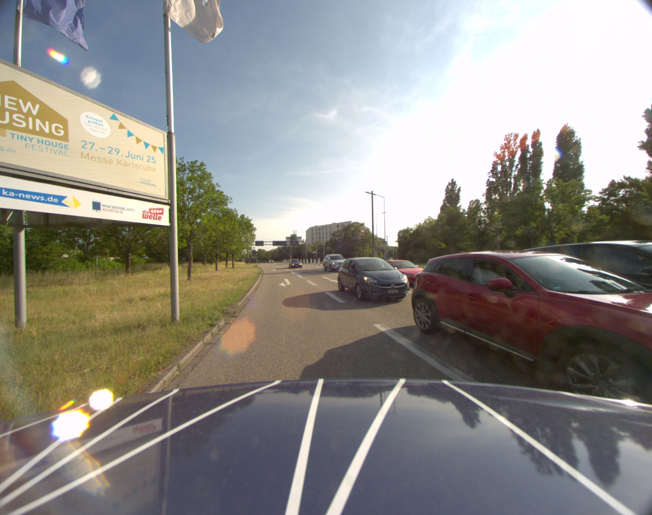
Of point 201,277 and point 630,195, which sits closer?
point 201,277

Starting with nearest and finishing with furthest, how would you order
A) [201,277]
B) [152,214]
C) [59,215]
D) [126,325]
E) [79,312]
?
[59,215] < [152,214] < [126,325] < [79,312] < [201,277]

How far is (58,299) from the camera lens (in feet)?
34.3

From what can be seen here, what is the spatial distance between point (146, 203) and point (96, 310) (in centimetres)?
584

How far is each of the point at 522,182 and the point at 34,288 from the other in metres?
74.3

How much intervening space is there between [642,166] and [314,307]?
4877 cm

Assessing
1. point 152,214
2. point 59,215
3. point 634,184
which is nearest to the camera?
point 59,215

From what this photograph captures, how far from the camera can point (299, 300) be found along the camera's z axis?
31.3ft

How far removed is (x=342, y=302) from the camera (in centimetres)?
849

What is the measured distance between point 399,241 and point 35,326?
7272 centimetres

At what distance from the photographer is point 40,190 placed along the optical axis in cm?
363

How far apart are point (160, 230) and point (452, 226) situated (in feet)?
153

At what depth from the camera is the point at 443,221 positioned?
170 feet

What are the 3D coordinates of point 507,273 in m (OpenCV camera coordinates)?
(2.29, 0.20, 3.09)

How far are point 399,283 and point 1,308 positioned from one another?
576 inches

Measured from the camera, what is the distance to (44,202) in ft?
12.0

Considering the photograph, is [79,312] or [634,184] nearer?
[79,312]

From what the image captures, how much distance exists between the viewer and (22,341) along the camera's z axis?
4.97 meters

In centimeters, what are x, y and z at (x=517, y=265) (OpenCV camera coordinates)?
(257, 10, 328)

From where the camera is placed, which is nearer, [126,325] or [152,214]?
[152,214]

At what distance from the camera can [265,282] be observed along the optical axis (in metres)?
17.6

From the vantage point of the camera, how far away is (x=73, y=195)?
13.0 ft

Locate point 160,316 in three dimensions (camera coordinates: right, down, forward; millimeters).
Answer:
(-4819, 1725, 6944)
